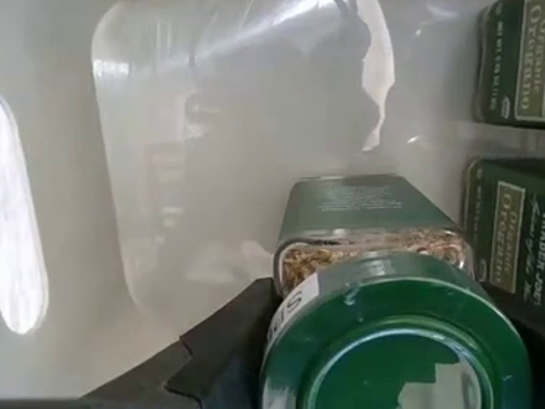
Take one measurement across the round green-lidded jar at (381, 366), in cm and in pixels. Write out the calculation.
True size ≈ 4.2 cm
Endpoints: (264, 366), (528, 366)
Size in the image = 528 − 264 = 264 px
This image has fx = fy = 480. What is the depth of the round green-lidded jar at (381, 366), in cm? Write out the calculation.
Depth = focal length × true size ÷ size in the image = 480 × 4.2 ÷ 264 = 7.6 cm
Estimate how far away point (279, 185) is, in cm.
17.5
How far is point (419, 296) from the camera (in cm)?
7.4
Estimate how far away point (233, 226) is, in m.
0.176
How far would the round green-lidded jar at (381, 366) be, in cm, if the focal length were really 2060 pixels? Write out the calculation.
Depth = focal length × true size ÷ size in the image = 2060 × 4.2 ÷ 264 = 32.8 cm
